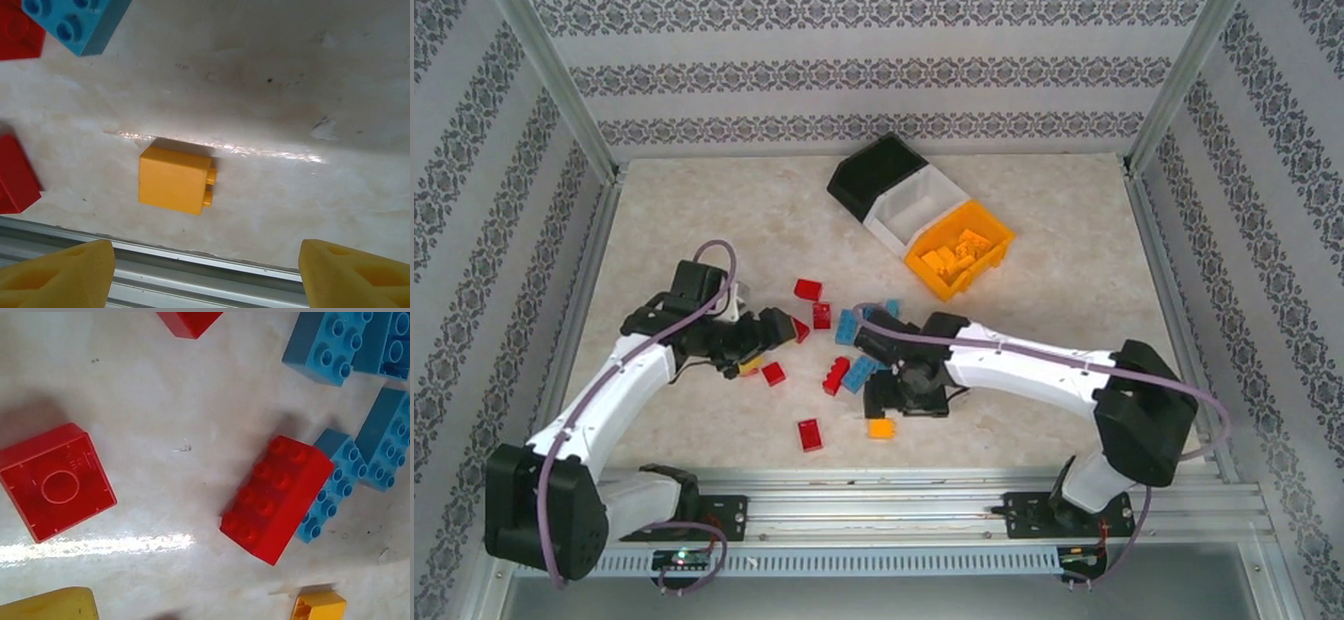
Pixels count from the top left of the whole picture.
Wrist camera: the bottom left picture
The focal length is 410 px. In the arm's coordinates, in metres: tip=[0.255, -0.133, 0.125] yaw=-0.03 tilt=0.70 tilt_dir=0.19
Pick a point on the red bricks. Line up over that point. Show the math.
Red bricks: at (52, 481)
Where the gripper would land: (117, 493)
Gap right in the image ≈ -0.021 m
Gap up in the image ≈ 0.009 m
Image right, in the arm's axes = (cos(yaw), sin(yaw)) = (cos(-0.03), sin(-0.03)) = (1.000, -0.030)
Image up, in the arm's axes = (-sin(yaw), cos(yaw)) = (0.030, 1.000)
Move = gap right · image right + gap up · image up = -0.021 · (1.000, -0.030) + 0.009 · (0.030, 1.000) = (-0.021, 0.010) m
New position = tip + move = (0.255, -0.133) + (-0.021, 0.010) = (0.234, -0.123) m
Length of the move = √((-0.021)² + 0.010²) = 0.023 m
Lined up already (within 0.02 m)? 0.023 ≥ 0.02, so no
